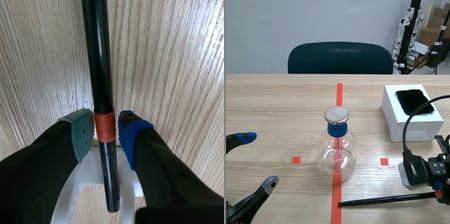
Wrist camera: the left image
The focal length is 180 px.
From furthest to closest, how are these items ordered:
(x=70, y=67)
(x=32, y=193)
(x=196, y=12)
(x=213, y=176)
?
(x=213, y=176) > (x=70, y=67) > (x=196, y=12) > (x=32, y=193)

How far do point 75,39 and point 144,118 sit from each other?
75 mm

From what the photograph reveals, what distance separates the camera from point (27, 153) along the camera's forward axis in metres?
0.070

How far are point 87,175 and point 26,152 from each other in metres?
0.090

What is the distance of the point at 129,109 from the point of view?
136mm

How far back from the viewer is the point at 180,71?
11.6cm

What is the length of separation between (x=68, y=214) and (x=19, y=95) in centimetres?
9.0

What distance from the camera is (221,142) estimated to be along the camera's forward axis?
0.152 m

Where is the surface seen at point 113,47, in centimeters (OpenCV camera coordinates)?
(0.1, -3.9, 10.9)

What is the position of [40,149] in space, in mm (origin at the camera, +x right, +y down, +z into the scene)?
(-28, 15, 73)

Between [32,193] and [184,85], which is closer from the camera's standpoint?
[32,193]

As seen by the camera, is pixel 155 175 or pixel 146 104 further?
pixel 146 104

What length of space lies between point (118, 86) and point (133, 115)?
3.0 cm

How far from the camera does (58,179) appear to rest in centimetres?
8.9

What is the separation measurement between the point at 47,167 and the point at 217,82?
115 millimetres

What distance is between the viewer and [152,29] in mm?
102

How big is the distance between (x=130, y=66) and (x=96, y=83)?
0.032 metres

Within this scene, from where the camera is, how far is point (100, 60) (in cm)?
8.9

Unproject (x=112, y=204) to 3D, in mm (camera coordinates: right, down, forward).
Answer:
(0, 73, 144)

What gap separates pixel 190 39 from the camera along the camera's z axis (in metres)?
0.104

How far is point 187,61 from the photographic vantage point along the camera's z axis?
0.366 feet

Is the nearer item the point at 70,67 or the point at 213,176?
the point at 70,67

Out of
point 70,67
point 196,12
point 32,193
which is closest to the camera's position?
point 32,193
